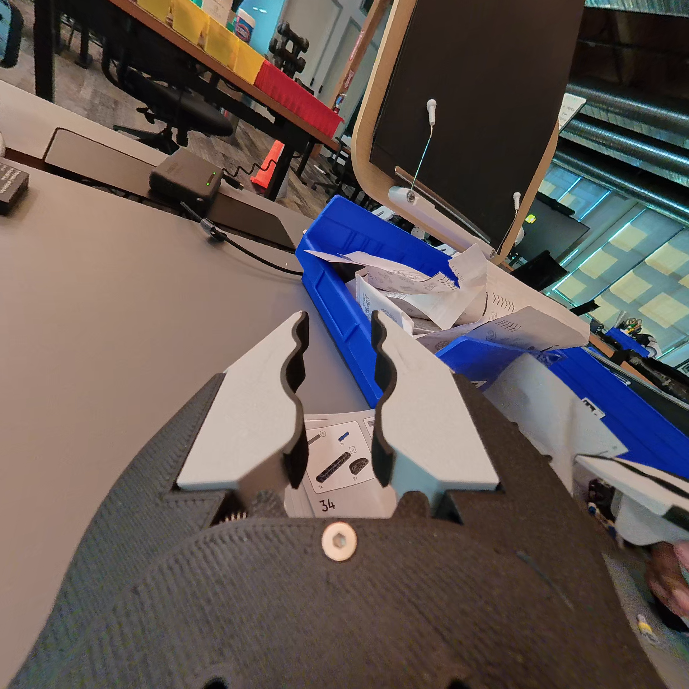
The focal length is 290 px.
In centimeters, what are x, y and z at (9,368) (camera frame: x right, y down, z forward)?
(-15.5, 1.1, 13.4)

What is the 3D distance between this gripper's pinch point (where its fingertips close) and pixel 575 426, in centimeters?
27.2

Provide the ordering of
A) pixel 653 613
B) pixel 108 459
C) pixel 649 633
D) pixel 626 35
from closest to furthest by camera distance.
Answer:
pixel 108 459
pixel 649 633
pixel 653 613
pixel 626 35

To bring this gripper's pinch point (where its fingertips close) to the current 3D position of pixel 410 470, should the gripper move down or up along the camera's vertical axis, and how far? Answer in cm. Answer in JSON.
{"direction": "down", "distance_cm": 4.4}

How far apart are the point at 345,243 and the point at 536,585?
0.34m

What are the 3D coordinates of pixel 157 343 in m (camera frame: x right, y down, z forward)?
(-0.120, -0.001, 0.185)

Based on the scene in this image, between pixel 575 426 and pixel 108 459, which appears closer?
pixel 108 459

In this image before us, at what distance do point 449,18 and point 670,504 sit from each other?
0.48 metres

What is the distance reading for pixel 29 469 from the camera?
0.374 feet

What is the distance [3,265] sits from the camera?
16.6cm

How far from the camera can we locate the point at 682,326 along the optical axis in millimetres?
4936

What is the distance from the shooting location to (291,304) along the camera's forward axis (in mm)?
305

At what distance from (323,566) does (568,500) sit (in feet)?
0.17

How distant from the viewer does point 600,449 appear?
271 mm

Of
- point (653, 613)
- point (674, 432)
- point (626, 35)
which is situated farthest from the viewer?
point (626, 35)

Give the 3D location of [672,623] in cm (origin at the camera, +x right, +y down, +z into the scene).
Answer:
(28.7, 24.3, 25.3)

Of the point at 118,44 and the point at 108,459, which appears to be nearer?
the point at 108,459

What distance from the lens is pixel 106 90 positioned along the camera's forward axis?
7.822 ft

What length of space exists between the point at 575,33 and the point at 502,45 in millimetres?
181

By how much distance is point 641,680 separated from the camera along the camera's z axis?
0.04 meters

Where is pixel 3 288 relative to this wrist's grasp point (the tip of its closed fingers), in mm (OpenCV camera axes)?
(-186, -16, 5)

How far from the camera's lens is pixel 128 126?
208.0 cm

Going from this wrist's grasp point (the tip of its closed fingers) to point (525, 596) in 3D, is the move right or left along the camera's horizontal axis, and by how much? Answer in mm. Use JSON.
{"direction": "right", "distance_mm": 28}

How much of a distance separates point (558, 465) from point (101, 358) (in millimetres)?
375

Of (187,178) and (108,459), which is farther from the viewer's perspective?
(187,178)

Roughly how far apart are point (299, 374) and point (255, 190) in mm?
3089

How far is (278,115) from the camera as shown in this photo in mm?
1348
